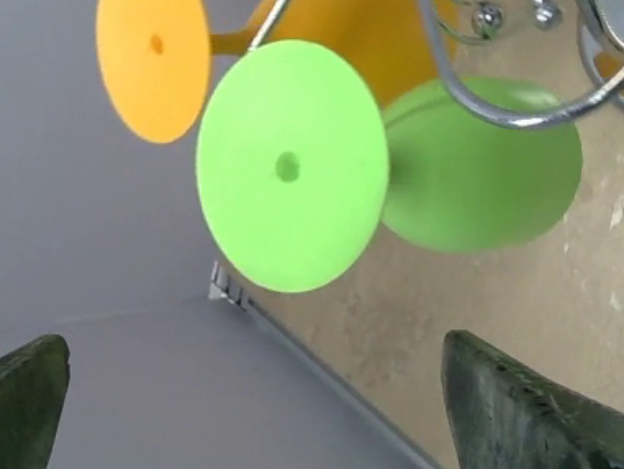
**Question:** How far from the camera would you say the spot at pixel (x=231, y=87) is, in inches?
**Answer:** 8.0 inches

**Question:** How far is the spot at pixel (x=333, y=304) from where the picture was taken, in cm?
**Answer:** 67.7 centimetres

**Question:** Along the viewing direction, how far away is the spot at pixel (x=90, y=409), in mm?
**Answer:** 608 millimetres

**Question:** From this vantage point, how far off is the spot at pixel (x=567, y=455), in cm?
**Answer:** 8.6 centimetres

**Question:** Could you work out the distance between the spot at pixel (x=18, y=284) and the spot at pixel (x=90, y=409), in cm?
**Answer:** 17.5 centimetres

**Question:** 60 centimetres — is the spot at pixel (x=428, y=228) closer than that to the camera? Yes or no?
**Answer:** Yes

